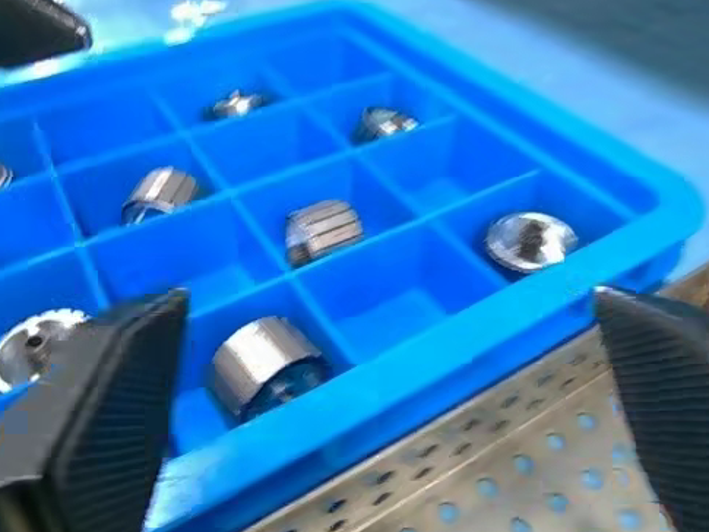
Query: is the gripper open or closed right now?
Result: it's open
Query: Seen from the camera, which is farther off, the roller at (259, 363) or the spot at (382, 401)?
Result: The roller at (259, 363)
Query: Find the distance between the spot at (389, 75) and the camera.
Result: 0.281 m
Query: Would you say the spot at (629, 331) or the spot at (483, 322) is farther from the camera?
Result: The spot at (483, 322)
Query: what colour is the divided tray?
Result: the divided tray is bright blue.
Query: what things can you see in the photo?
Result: there's a tray split into compartments, several shiny metal parts sitting in it, a metal sheet with holes, and dark ridged gripper fingers.
